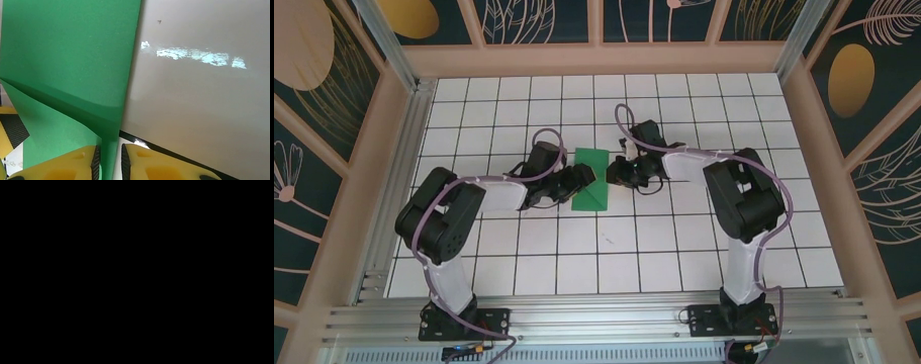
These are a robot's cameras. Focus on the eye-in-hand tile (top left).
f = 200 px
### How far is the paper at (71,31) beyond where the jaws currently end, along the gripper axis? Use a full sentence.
The forward offset of the paper at (71,31) from the gripper's fingertips along the tool axis is 0.047 m.

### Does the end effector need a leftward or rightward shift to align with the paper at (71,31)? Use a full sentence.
In this image, the paper at (71,31) sits on the gripper's left.

